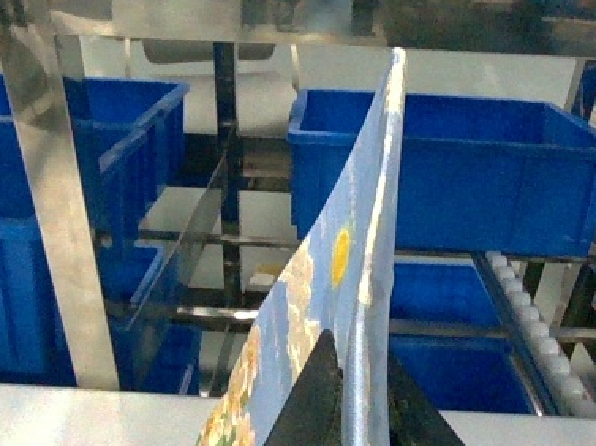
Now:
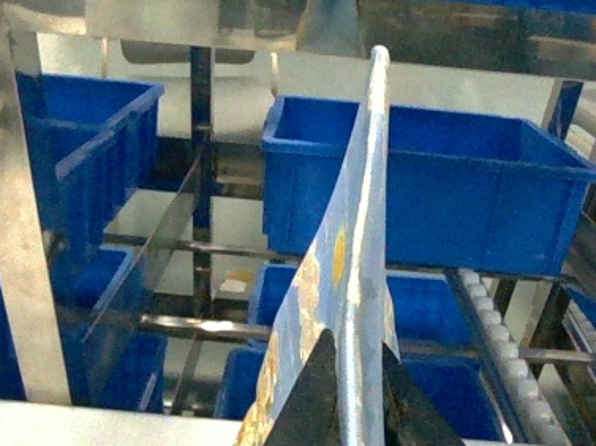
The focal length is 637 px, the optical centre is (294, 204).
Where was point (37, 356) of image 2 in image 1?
[87, 344]
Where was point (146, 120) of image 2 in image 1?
[173, 118]
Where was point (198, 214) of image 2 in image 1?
[226, 208]
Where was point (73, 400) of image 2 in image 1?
[121, 386]
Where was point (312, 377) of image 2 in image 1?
on the gripper
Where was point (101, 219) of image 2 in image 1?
[136, 215]
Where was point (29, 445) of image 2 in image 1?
[82, 428]
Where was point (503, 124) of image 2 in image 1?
[526, 108]
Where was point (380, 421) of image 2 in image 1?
on the gripper
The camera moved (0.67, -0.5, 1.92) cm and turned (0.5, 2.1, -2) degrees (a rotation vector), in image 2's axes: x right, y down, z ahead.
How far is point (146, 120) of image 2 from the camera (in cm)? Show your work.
Match in image 1: (173, 118)
Lens distortion: small
Corrected for the turn = (173, 118) rotated by (-0.5, -2.1, 2) degrees = (152, 118)
Disparity in x = 152 - 146 = 6 px, too small to triangulate
Depth by eye: about 106.6 cm
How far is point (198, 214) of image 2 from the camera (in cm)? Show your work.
Match in image 1: (226, 208)
Lens distortion: small
Corrected for the turn = (226, 208) rotated by (-0.5, -2.1, 2) degrees = (202, 211)
Disparity in x = 202 - 198 = 4 px, too small to triangulate
Depth by eye: about 121.0 cm
